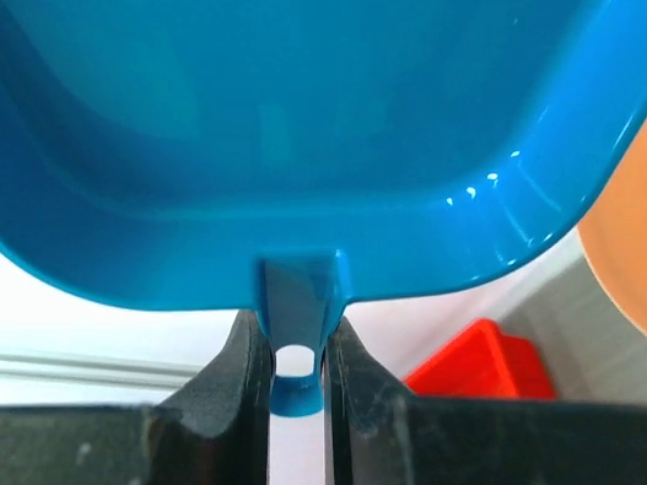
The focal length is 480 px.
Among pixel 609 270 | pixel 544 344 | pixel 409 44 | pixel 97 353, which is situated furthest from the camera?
pixel 97 353

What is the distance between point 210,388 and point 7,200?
5.2 centimetres

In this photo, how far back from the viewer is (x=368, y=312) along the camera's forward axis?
2.084 ft

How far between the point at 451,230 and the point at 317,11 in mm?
56

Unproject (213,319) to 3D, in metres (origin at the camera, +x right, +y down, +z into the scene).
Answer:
(-0.141, 0.099, 0.608)

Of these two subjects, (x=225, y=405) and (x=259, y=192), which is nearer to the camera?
(x=225, y=405)

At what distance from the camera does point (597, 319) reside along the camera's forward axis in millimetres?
494

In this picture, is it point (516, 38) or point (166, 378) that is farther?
point (166, 378)

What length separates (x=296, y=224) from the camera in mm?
117

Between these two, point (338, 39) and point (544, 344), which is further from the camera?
point (544, 344)

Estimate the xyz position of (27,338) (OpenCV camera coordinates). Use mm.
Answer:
(-375, 121, 591)

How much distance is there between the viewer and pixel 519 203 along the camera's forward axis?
4.20 inches

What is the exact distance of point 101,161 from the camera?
0.105 meters

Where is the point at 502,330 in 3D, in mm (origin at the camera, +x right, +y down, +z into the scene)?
(226, 112, 610)

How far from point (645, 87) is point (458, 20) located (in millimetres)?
34

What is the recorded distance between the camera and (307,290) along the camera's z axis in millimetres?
117

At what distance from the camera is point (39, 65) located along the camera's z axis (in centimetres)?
8.8

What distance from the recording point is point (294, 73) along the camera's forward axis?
0.317ft

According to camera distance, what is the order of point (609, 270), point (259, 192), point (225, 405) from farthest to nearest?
point (609, 270) > point (259, 192) > point (225, 405)

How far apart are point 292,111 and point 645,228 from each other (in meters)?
0.221

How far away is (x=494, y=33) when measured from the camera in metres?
0.094

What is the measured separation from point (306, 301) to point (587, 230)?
0.595 ft

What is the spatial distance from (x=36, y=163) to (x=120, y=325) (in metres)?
0.549
